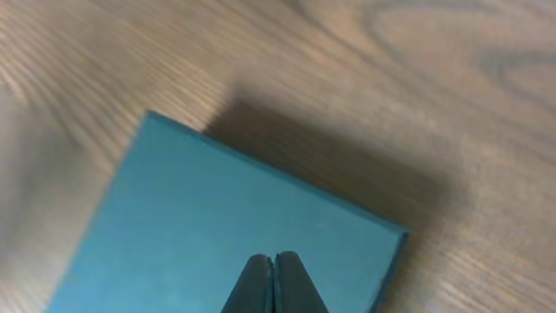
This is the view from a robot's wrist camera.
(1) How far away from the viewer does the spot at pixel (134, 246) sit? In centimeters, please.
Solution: approx. 30.0 cm
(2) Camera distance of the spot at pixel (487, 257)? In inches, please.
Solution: approx. 12.0 in
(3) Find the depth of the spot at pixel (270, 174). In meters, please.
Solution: approx. 0.285 m
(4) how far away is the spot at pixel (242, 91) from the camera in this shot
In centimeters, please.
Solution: approx. 39.0 cm
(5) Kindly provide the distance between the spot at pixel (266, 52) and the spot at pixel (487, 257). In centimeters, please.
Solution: approx. 23.9 cm
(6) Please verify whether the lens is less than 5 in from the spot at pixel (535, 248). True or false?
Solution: false
